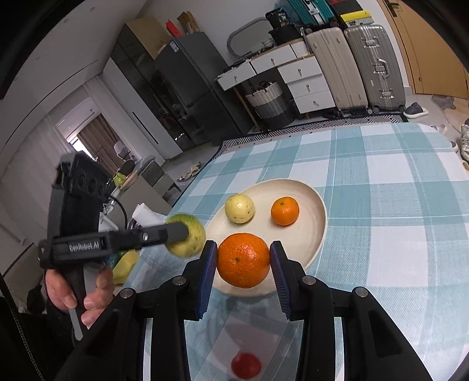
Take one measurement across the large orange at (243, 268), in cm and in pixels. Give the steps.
Real size ≈ 3.9 cm
Edges: (242, 288), (245, 232)
Size in the image = √((245 − 242)² + (288 − 232)²) = 56 px
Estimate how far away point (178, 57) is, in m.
1.369
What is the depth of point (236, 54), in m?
1.551
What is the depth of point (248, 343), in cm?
16.0
